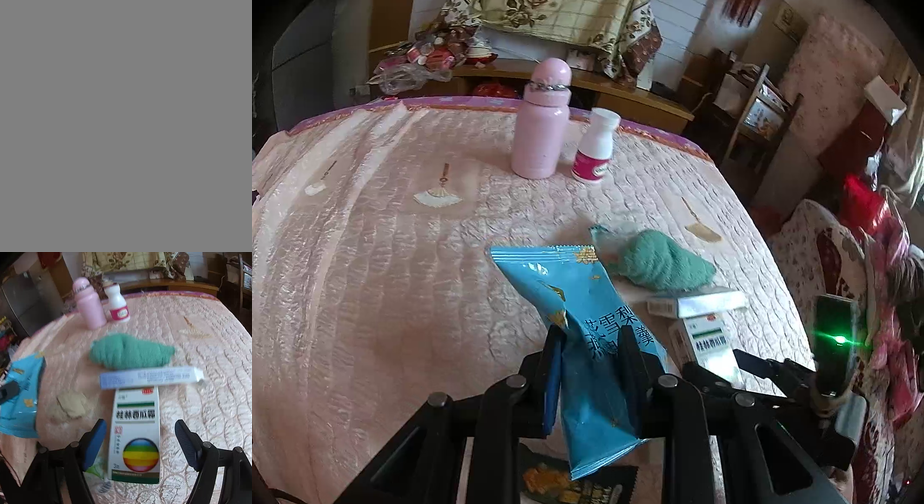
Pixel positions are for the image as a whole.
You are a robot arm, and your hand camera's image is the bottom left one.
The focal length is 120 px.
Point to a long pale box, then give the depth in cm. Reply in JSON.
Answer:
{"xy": [149, 377], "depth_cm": 13.8}

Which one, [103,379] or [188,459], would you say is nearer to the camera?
[188,459]

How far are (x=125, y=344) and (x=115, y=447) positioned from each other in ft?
0.421

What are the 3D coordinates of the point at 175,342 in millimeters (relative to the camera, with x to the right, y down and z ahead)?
(92, -70, 204)

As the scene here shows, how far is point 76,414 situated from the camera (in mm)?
141

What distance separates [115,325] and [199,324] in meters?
0.216

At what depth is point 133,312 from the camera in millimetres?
337

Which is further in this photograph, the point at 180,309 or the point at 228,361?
the point at 180,309

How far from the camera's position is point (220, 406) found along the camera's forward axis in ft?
0.373

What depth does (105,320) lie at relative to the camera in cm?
32.4

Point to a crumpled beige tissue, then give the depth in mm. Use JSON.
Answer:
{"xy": [71, 405], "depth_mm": 140}

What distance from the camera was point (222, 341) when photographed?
17.5 centimetres

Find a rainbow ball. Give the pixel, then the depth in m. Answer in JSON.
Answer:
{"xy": [141, 455], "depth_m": 0.089}

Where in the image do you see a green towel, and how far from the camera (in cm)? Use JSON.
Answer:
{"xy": [129, 353], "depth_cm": 15.7}

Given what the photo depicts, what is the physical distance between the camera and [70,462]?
2.12 inches

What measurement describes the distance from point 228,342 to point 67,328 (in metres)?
0.564

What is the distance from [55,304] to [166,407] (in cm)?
231.5

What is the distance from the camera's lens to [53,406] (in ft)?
0.467

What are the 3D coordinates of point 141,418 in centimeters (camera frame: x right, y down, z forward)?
(1.5, 3.9, 11.1)

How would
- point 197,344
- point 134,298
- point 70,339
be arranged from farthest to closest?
point 134,298
point 70,339
point 197,344

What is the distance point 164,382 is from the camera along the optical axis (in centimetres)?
13.4
